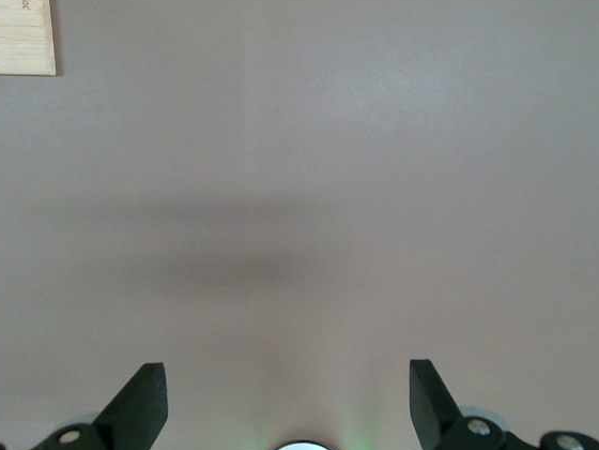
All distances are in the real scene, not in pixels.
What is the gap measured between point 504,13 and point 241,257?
522 mm

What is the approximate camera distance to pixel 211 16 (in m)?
0.584

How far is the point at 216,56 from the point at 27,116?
0.303m

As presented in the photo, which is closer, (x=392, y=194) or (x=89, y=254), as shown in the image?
(x=392, y=194)

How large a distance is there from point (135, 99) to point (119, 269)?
0.268m

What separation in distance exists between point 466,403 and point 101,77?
775mm

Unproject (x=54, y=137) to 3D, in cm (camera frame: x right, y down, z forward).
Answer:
(-37.2, -13.3, 63.6)

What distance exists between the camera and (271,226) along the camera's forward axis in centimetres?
64.4

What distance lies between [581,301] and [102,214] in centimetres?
76.8

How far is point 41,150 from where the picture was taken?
0.642m

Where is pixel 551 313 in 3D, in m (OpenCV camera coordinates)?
(0.402, 0.141, 0.643)

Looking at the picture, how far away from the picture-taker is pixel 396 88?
0.587 meters

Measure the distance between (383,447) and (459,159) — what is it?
1.653 feet

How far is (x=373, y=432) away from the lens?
2.329ft

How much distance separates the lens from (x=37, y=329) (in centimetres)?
70.8

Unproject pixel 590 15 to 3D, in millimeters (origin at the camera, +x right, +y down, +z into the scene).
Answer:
(405, -291, 548)

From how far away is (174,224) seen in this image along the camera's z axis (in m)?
0.653

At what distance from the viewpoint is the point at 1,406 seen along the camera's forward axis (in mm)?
745

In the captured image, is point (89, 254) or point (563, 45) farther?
point (89, 254)

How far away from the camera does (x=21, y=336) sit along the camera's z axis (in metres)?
0.713

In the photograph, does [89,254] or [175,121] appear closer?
[175,121]
